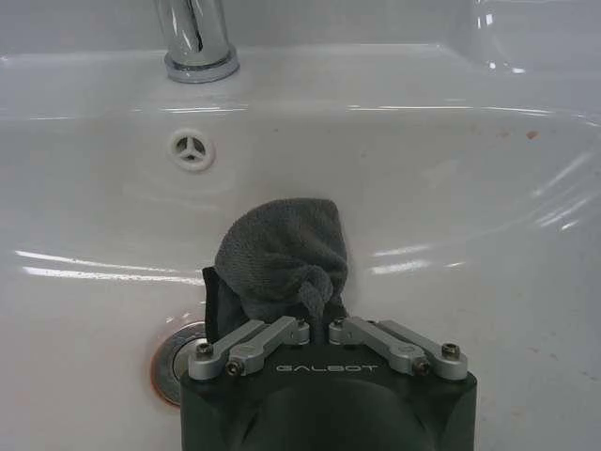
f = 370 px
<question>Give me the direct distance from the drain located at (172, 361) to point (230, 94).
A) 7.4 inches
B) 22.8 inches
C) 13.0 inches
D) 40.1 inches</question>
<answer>A</answer>
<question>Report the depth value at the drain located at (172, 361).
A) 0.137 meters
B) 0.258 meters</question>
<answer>B</answer>
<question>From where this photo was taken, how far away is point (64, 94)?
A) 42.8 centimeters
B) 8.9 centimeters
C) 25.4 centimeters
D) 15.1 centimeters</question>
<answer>C</answer>
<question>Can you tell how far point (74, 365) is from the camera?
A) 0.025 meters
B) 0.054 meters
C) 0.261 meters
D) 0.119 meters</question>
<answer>C</answer>
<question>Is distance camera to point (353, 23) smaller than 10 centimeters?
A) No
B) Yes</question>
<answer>A</answer>
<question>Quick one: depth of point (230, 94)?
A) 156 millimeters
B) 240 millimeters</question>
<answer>B</answer>
